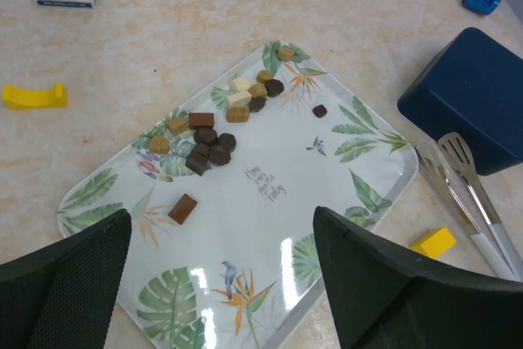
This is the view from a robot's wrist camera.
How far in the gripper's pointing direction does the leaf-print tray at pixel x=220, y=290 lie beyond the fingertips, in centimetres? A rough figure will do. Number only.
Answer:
6
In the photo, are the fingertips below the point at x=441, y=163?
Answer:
yes
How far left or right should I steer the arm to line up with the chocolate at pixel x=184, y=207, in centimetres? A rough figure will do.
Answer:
left by 5
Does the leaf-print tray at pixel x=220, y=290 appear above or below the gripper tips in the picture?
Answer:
below
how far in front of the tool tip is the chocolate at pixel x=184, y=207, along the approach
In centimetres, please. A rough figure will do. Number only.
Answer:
14
